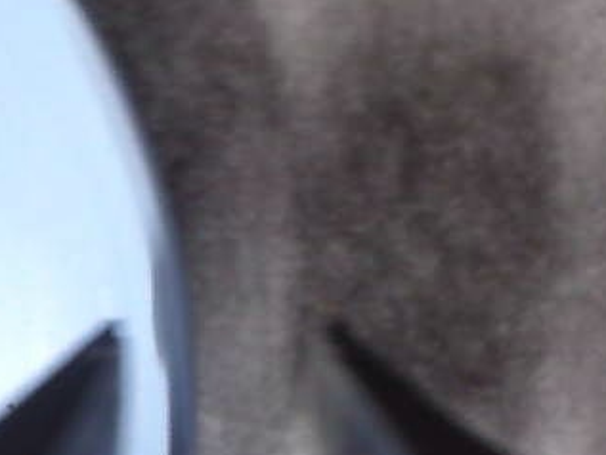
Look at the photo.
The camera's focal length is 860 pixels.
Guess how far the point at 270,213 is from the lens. 0.139 meters.
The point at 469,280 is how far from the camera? 0.130 meters.
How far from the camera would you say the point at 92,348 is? 0.115 meters.
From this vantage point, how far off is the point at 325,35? 0.130 meters.
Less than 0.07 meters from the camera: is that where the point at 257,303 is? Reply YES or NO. NO.
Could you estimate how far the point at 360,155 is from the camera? 0.132 meters.
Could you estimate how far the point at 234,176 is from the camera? 0.140 meters.
